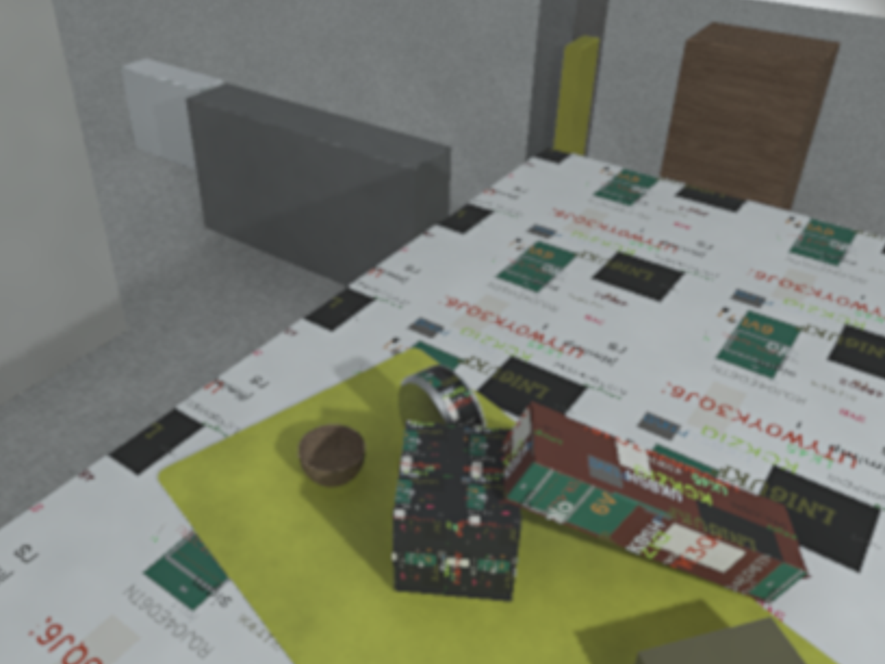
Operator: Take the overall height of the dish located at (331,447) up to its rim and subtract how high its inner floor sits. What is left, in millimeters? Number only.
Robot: 23
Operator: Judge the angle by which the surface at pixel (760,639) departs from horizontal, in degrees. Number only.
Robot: 0
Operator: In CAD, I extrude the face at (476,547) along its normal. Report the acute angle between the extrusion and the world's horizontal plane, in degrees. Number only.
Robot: 0
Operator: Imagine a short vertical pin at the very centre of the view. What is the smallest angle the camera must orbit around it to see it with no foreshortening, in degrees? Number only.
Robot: 36
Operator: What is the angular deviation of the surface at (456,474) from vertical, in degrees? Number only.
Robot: 90
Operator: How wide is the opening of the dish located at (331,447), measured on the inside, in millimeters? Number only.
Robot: 55
